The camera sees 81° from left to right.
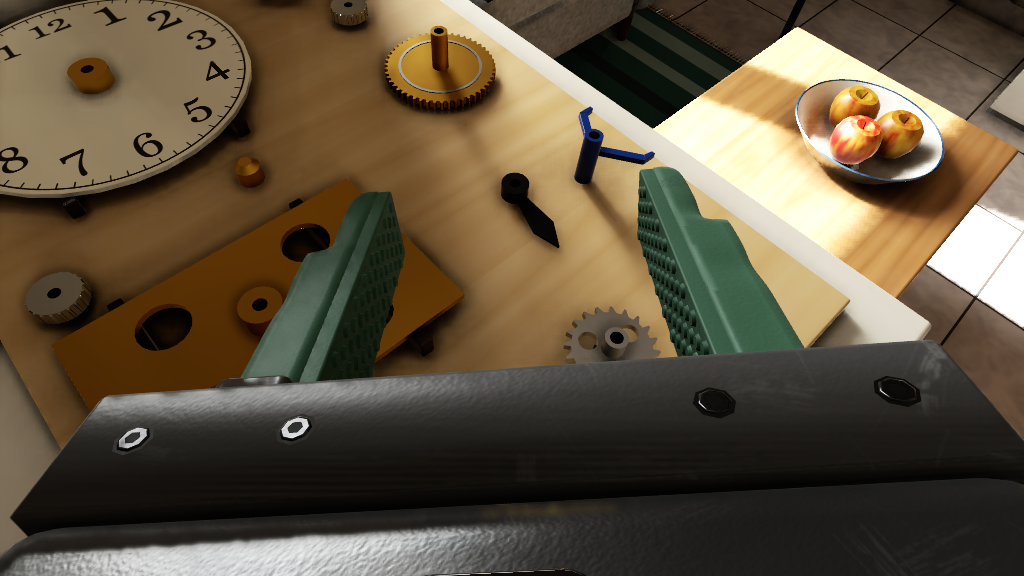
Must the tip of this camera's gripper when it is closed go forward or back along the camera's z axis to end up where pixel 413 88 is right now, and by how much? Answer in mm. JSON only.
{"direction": "forward", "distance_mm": 271}

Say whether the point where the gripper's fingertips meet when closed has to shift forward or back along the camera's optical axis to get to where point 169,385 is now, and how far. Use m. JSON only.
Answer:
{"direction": "forward", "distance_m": 0.131}

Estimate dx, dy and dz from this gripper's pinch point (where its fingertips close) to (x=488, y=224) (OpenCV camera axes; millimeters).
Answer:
(-16, -20, 217)

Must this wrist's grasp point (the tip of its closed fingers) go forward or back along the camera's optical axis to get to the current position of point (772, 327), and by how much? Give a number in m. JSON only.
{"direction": "back", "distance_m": 0.064}

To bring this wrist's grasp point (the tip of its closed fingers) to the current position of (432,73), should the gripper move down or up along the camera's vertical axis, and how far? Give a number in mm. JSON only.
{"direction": "up", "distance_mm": 138}

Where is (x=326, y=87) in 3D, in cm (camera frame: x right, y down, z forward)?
(-13.6, -14.7, 44.0)

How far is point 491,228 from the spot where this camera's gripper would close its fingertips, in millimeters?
217

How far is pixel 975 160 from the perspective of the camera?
1.03 metres

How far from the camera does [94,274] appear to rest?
1.126 feet

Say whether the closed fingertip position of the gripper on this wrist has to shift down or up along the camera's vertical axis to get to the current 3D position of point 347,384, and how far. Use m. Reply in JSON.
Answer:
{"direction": "down", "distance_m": 0.033}

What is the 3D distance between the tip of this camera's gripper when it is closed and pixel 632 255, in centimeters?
22.3

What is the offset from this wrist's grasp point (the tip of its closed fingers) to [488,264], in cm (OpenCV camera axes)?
(-1.6, 0.6, 20.1)

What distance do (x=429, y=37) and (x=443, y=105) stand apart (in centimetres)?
7.5

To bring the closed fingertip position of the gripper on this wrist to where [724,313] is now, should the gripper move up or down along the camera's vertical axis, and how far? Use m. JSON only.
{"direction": "down", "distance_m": 0.025}

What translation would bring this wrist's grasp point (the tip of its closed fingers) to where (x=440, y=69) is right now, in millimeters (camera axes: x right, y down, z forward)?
(-54, -141, 282)

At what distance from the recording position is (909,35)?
1.97 m

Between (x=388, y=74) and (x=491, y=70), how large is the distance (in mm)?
76

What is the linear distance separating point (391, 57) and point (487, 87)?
77mm

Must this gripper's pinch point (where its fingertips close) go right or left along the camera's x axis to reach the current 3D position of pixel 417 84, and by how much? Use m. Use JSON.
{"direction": "left", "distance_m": 0.070}

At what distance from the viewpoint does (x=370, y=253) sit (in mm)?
136
